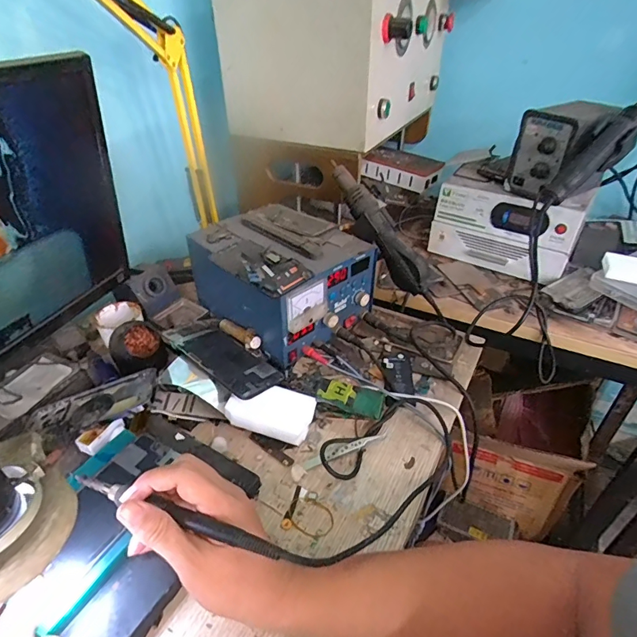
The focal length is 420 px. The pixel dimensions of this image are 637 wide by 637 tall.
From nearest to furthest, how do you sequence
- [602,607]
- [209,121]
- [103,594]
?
[602,607] → [103,594] → [209,121]

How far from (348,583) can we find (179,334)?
1.320ft

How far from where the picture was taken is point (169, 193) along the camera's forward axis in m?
0.86

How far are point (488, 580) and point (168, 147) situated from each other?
0.84 m

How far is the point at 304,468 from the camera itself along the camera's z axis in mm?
473

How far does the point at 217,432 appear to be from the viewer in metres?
0.51

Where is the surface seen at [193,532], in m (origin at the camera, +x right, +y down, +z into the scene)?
(-0.094, 0.161, 0.317)

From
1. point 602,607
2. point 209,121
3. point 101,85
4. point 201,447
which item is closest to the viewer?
point 602,607

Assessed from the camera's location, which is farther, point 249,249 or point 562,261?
point 562,261

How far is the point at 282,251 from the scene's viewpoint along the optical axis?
56.6 centimetres

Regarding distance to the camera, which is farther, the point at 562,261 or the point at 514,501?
the point at 514,501

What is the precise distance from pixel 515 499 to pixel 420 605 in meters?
0.84

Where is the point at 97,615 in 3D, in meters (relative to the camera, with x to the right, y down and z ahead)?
(-0.180, 0.241, 0.342)

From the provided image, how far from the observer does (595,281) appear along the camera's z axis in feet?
2.30

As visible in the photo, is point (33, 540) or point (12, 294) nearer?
point (33, 540)

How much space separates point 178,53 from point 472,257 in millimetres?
603

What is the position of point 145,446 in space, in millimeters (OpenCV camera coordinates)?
(-185, 136, 449)

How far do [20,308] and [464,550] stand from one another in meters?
0.54

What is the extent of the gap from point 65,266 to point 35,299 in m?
0.06

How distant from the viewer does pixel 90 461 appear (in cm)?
43.9

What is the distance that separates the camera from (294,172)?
0.77 m

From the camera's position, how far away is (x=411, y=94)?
0.79m

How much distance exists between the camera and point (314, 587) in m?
0.32
